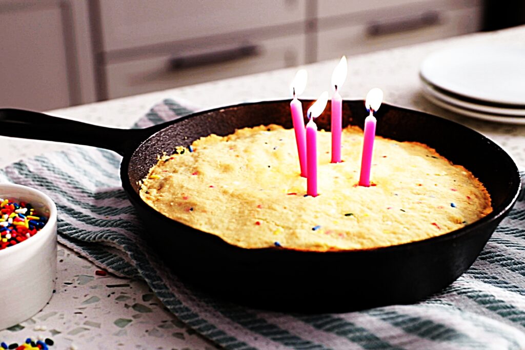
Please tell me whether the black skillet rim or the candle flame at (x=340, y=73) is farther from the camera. My answer is the candle flame.
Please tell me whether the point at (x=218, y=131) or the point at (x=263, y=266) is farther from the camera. My answer is the point at (x=218, y=131).
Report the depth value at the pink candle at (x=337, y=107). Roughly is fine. Roughly 63 cm from the viewpoint.
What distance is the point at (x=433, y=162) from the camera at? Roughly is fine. It's about 66 cm away.
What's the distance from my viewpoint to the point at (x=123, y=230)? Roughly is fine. Roughly 62 cm from the viewpoint.
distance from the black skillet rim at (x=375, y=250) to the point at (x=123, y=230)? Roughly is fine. Straight line: 17 cm.
